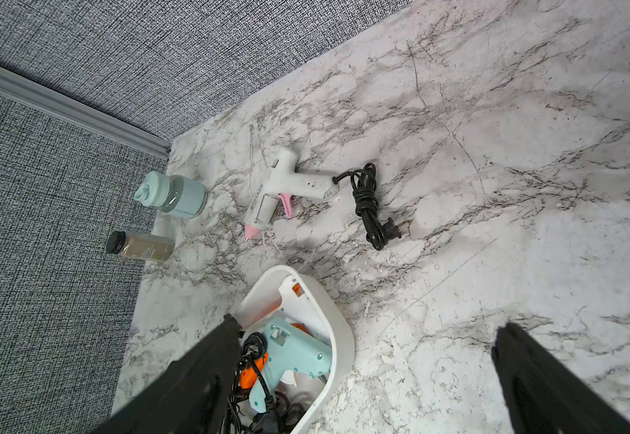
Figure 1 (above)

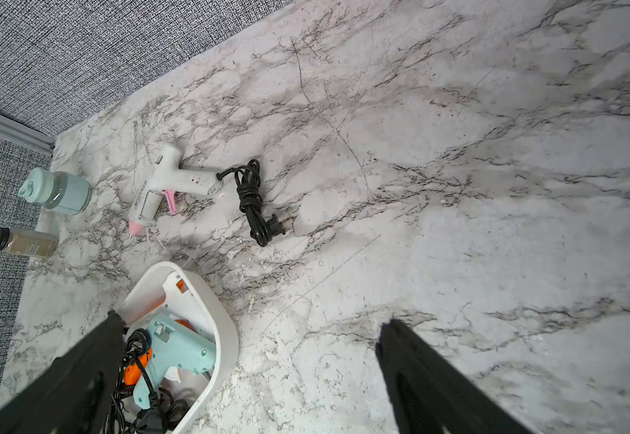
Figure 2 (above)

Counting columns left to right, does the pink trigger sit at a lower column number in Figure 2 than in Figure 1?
Yes

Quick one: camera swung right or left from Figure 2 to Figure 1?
Left

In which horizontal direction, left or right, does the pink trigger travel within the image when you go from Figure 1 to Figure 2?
Left

